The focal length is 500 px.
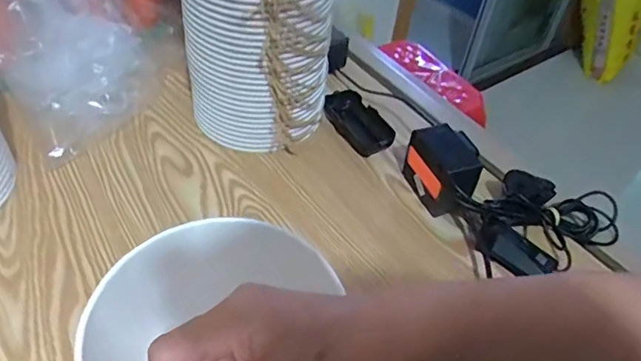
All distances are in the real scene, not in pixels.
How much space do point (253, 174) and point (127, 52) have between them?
24.2cm

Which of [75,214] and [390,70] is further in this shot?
[390,70]

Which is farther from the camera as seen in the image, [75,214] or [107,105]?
[107,105]

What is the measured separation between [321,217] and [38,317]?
287 mm

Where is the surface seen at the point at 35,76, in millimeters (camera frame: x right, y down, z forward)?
(-354, -129, 629)

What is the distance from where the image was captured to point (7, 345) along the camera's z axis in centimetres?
42.7

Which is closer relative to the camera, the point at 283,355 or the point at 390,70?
the point at 283,355

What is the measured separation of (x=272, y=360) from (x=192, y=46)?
1.340 ft

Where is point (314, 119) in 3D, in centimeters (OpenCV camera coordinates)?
(-0.7, -7.7, 64.0)

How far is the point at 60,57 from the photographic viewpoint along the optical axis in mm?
635

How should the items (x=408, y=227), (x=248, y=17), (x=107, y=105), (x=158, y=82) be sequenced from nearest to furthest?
(x=248, y=17) < (x=408, y=227) < (x=107, y=105) < (x=158, y=82)

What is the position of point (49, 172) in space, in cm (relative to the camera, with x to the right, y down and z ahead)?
(-30.4, -0.9, 56.6)

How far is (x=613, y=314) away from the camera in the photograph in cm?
28.9

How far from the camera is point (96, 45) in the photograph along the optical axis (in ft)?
2.156

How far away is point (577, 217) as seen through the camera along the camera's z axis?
0.585 m

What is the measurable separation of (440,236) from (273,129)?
225 millimetres

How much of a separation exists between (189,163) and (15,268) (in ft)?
0.676

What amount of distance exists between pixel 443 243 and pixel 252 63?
0.281 meters

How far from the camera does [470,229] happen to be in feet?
1.802

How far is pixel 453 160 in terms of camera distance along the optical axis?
0.530 meters

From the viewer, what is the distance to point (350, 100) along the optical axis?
0.680 meters

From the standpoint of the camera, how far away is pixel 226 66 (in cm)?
54.7

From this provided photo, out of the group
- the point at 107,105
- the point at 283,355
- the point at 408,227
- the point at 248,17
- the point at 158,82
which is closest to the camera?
the point at 283,355
